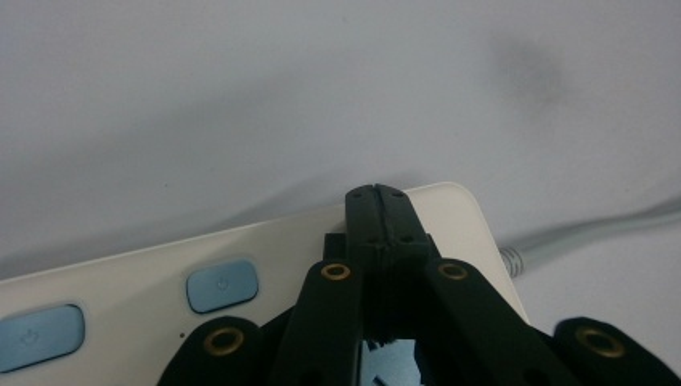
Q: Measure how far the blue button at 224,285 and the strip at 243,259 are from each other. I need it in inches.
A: Around 0.3 in.
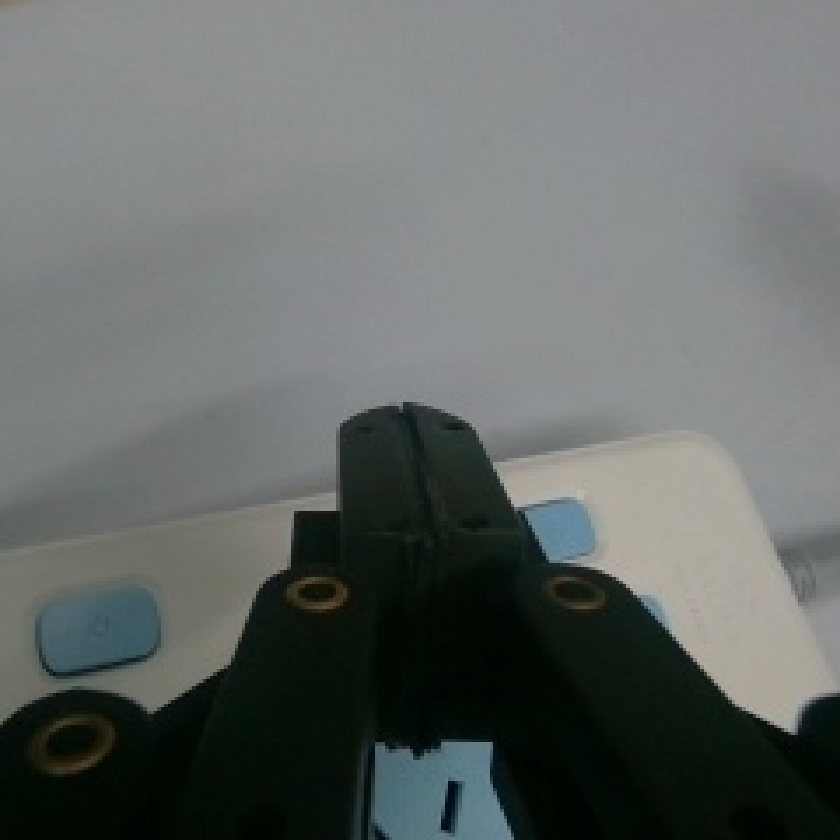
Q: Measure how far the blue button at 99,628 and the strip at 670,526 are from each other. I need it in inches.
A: Around 4.3 in.
